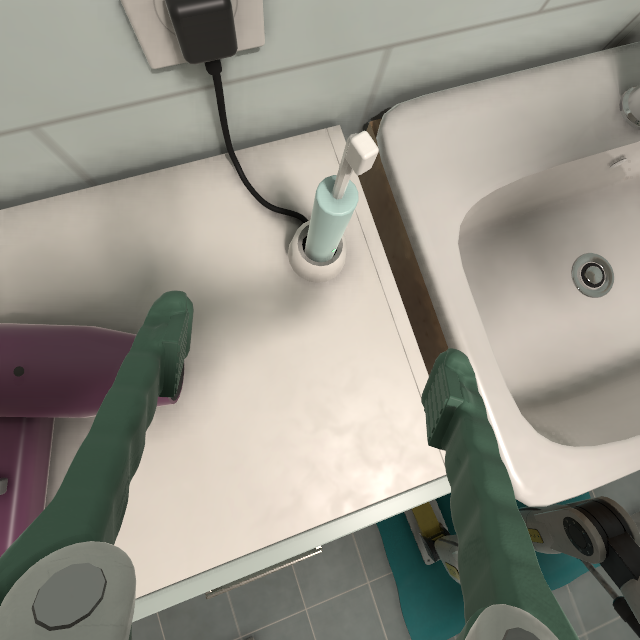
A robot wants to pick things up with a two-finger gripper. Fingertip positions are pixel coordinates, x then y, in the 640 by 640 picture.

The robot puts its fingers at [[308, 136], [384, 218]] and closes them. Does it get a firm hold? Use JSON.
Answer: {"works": true}

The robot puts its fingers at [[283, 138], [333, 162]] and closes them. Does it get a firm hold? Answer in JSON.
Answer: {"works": false, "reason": "finger_hits_object"}

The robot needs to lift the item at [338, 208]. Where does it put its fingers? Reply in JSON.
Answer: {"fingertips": [[319, 166], [382, 188]]}

